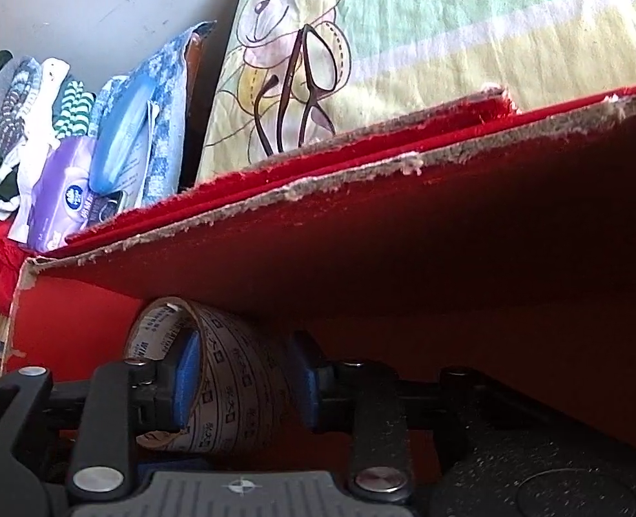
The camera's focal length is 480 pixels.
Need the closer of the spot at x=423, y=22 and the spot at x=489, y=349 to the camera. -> the spot at x=489, y=349
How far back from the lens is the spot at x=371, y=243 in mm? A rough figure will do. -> roughly 129 millimetres
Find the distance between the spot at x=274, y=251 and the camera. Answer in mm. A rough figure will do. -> roughly 143 millimetres
